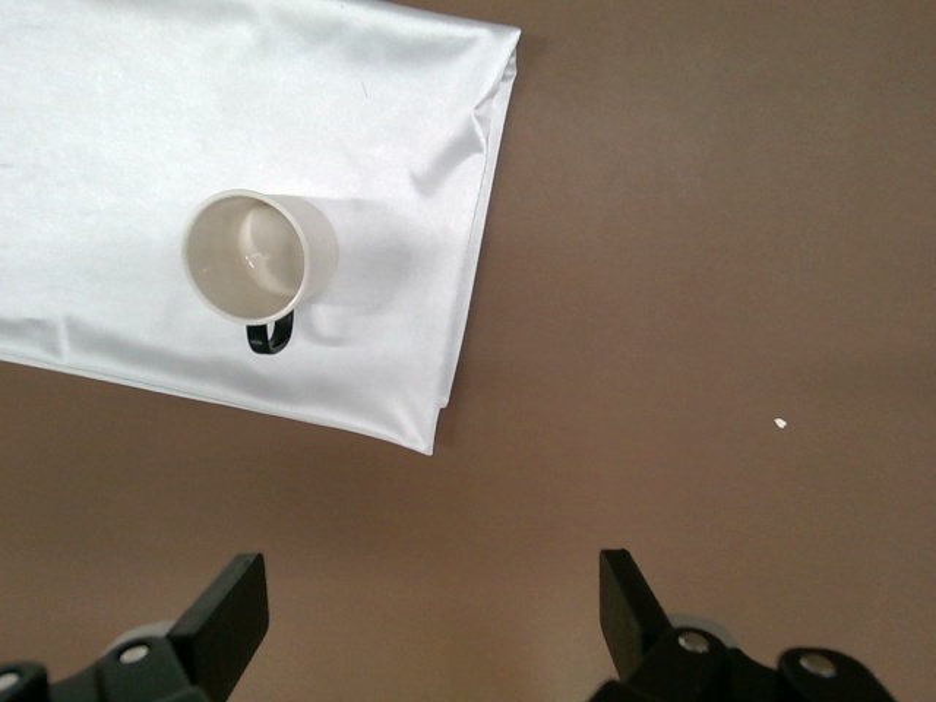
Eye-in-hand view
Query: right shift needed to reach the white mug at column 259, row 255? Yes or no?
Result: no
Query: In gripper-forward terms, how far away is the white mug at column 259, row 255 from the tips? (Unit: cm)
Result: 33.4 centimetres
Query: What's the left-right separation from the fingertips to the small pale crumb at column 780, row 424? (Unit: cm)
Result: right: 28.7 centimetres
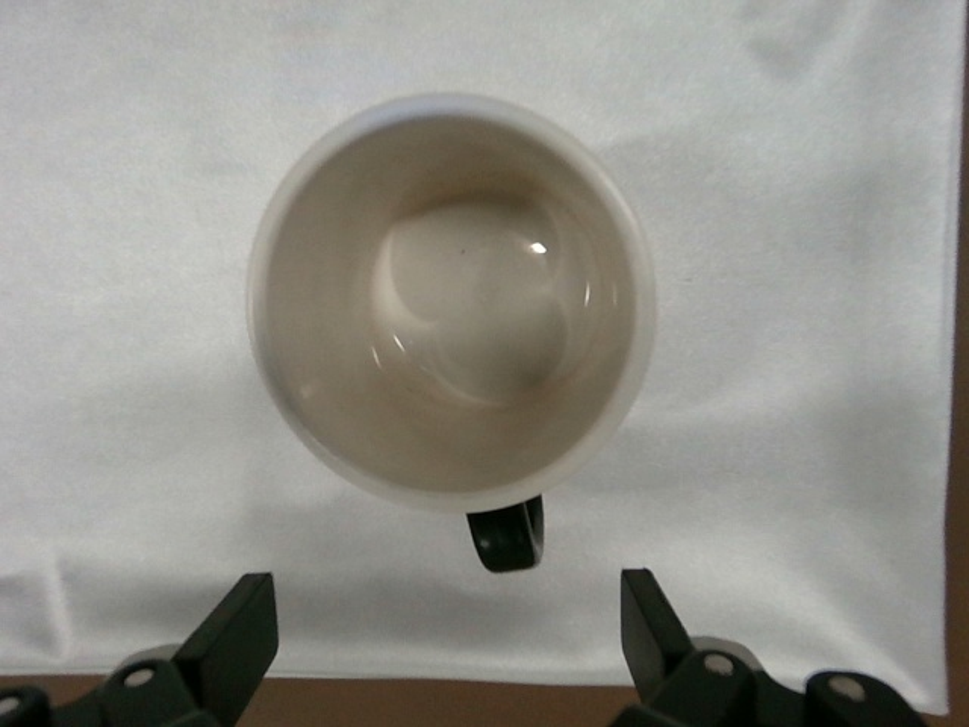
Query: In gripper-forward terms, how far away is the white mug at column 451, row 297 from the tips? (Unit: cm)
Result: 6.1 centimetres
